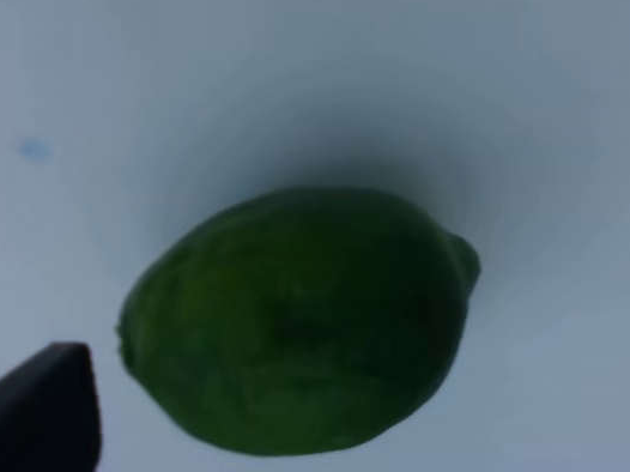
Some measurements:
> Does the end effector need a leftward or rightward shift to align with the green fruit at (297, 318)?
Left, that's it.
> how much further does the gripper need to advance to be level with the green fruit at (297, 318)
Around 38 millimeters to go.
